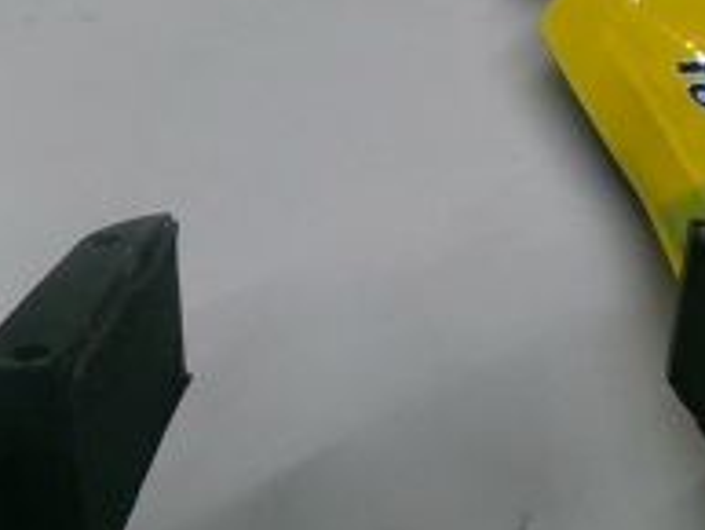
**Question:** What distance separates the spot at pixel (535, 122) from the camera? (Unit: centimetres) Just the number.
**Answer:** 16.9

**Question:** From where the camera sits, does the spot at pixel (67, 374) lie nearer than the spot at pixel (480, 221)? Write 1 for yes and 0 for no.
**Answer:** 1

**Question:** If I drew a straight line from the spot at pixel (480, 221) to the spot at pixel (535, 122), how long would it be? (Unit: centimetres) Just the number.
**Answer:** 3.1

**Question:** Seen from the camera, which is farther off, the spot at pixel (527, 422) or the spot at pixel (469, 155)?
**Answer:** spot at pixel (469, 155)

